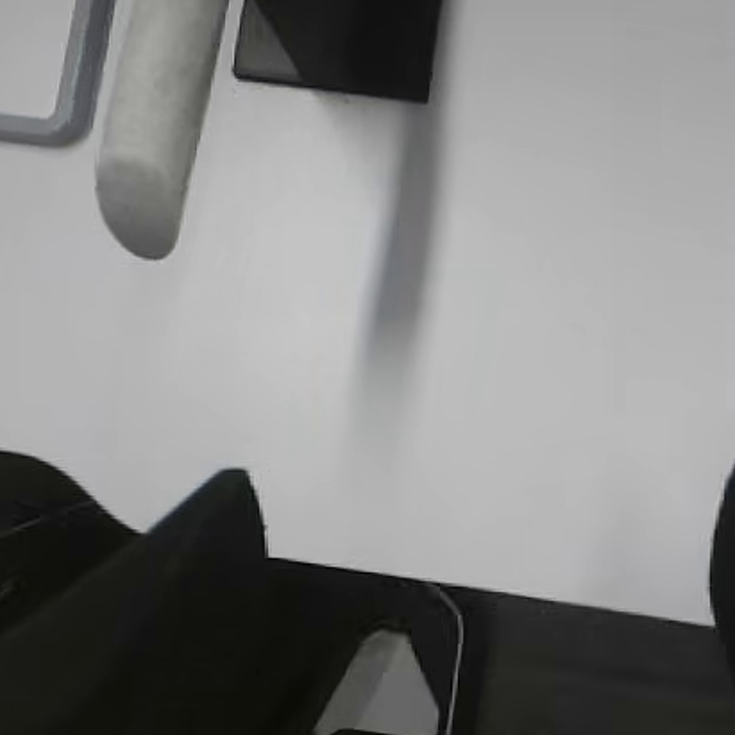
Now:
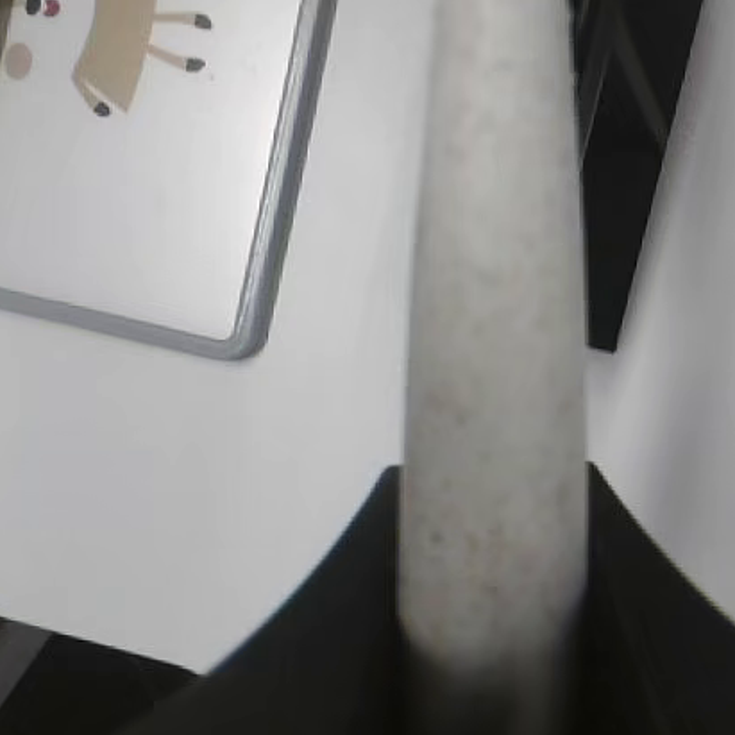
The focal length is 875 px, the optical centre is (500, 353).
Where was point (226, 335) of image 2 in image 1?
[48, 114]
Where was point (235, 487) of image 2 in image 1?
[66, 268]
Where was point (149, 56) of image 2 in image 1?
out of view
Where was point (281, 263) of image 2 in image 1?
[103, 48]
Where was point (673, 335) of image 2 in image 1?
[485, 75]
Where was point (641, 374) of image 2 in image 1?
[459, 116]
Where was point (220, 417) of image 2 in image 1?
[49, 201]
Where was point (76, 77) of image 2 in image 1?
out of view
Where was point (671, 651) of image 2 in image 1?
on the gripper
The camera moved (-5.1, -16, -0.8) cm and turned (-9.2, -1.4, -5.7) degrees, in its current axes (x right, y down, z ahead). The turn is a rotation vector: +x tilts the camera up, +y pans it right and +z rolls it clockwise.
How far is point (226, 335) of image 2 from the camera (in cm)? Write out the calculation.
Same point in image 1: (48, 114)
Lens distortion: small
Without the rotation = (48, 114) rotated by (9.2, 1.4, 5.7) degrees = (81, -87)
Disparity in y = -87 - 335 = -422 px
Pixels from centre = -87 - 353 = -440 px
Depth = (focal length * move down - pixels from centre * move ahead) / disparity = (875 * (-16) - (-440) * (-0.8)) / (-422) = (-14000 - 352) / (-422) = -14352 / (-422) = 34.0 cm
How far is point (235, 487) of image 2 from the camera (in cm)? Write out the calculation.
Same point in image 1: (66, 268)
Lens distortion: small
Without the rotation = (66, 268) rotated by (9.2, 1.4, 5.7) degrees = (96, 82)
Disparity in y = 82 - 487 = -405 px
Pixels from centre = 82 - 353 = -271 px
Depth = (focal length * move down - pixels from centre * move ahead) / disparity = (875 * (-16) - (-271) * (-0.8)) / (-405) = (-14000 - 216.8) / (-405) = -14216.8 / (-405) = 35.1 cm
